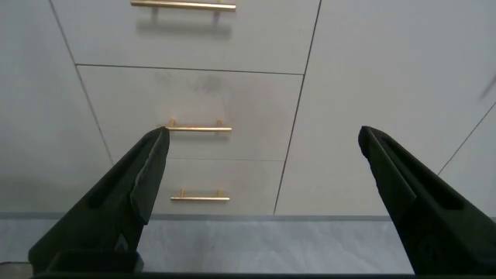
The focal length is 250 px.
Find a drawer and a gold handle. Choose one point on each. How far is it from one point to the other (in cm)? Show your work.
Drawer: pixel (252, 39), depth ≈ 40.9 cm
Gold handle: pixel (200, 198), depth ≈ 63.5 cm
Gap in the image plane ≈ 33.4 cm
Depth gap = 63.5 - 40.9 = 22.6 cm
Straight-line distance = √(gap in the image plane² + depth gap²) = √(33.4² + 22.6²) = 40.3 cm
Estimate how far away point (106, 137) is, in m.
0.528
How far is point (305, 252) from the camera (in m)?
0.752
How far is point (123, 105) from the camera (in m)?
0.479
